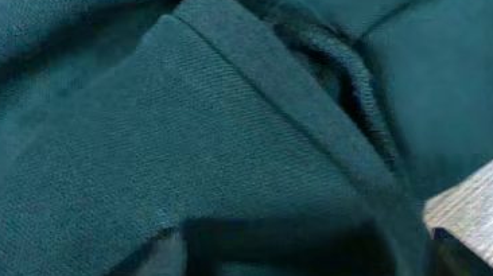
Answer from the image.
How far is the dark cloth seen at (261, 34) from the end of the gripper fingers?
Answer:
52 mm.
